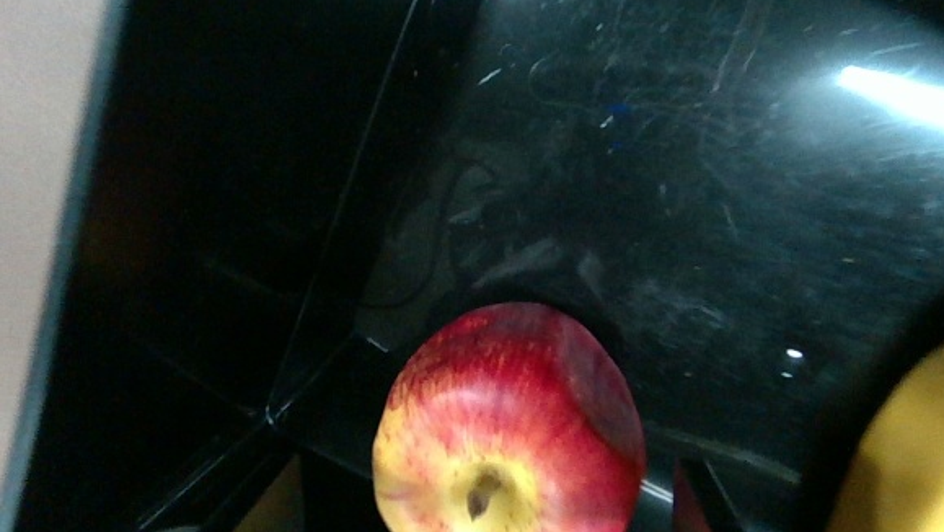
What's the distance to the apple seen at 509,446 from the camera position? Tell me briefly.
Maybe 14 centimeters.
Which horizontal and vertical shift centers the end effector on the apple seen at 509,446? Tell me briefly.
Move the gripper 1 centimeter right and 2 centimeters up.
